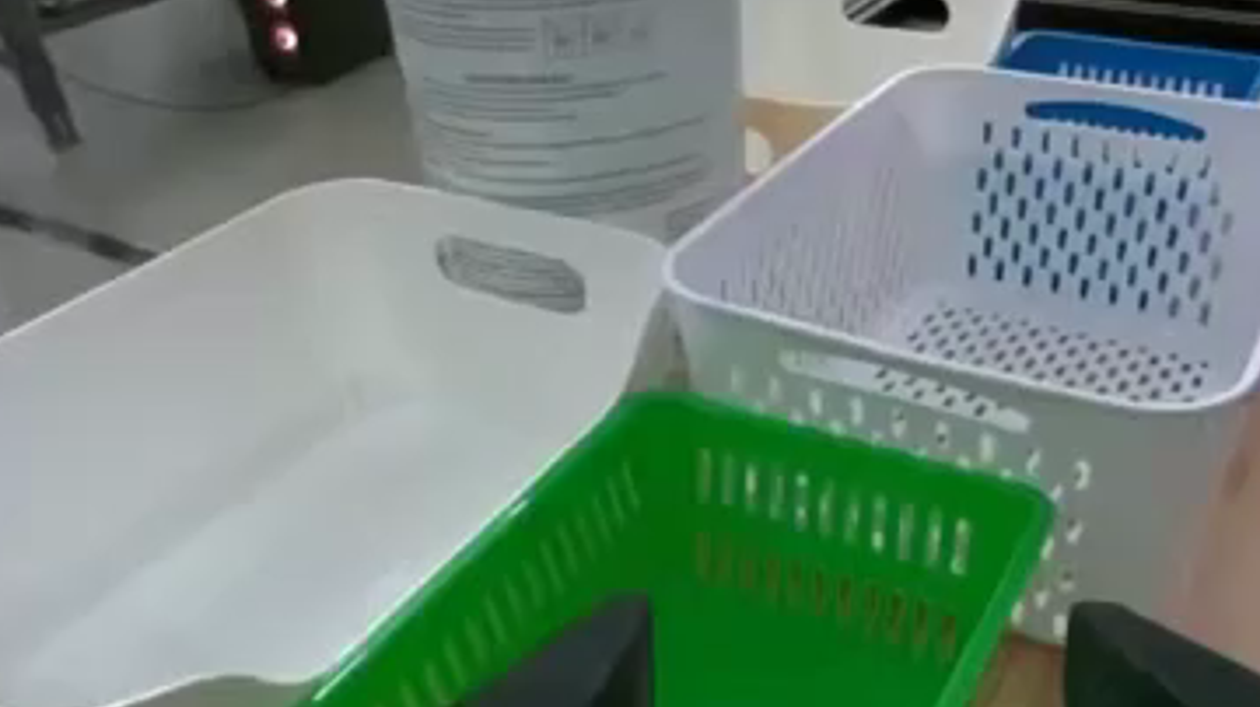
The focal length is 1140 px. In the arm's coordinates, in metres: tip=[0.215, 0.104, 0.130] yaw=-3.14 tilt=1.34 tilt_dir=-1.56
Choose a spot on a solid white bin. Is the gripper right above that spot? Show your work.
Solid white bin: at (85, 544)
Going straight down, the gripper lands: below the image
Gap right in the image ~ -0.206 m
Gap up in the image ~ 0.171 m
Image right, in the arm's axes = (cos(yaw), sin(yaw)) = (cos(-3.14), sin(-3.14)) = (-1.000, -0.002)
Image up, in the arm's axes = (-sin(yaw), cos(yaw)) = (0.002, -1.000)
Move = gap right * image right + gap up * image up = -0.206 * (-1.000, -0.002) + 0.171 * (0.002, -1.000) = (0.206, -0.171) m
New position = tip + move = (0.215, 0.104) + (0.206, -0.171) = (0.421, -0.067) m
Distance to move = sqrt(0.206**2 + (-0.171)**2) = 0.268 m
Lined up (within 0.02 m)? 0.268 >= 0.02, so no
